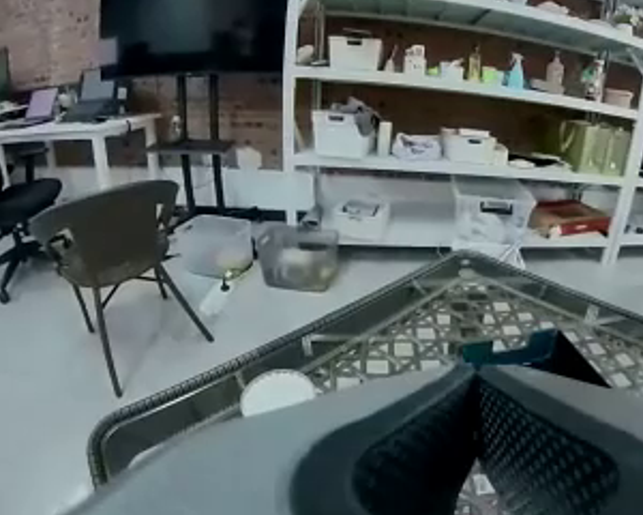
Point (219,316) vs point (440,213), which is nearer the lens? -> Point (219,316)
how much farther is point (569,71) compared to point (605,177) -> About 0.23 m
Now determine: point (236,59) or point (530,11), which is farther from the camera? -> Point (236,59)
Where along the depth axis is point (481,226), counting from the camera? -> About 1.51 m
